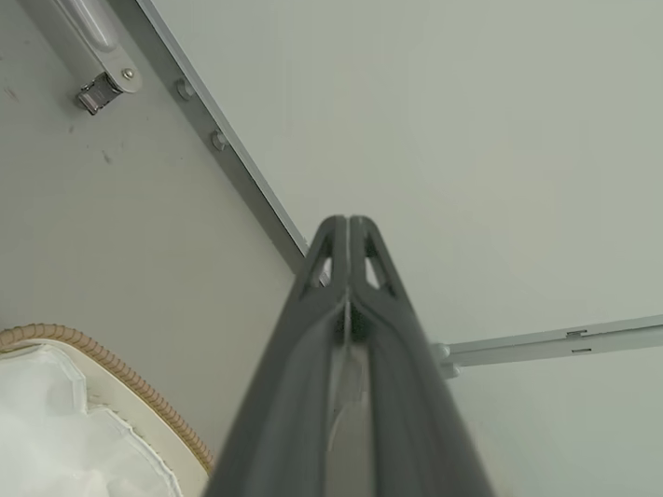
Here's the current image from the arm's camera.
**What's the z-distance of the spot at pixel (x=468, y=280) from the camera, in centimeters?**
81.5 cm

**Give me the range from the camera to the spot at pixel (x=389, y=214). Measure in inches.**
29.7 in

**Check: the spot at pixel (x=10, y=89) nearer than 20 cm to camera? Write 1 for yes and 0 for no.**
0

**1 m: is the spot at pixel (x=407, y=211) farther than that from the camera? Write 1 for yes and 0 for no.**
0

